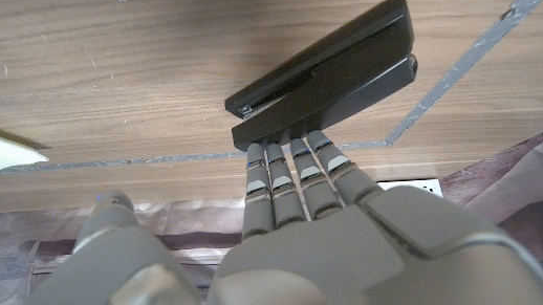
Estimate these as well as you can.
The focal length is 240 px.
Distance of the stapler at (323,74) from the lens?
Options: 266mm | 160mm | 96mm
160mm
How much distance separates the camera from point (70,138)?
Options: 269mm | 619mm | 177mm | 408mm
269mm
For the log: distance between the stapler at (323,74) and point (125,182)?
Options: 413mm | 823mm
413mm
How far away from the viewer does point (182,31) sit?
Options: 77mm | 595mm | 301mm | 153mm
153mm
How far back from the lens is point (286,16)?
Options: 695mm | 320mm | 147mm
147mm
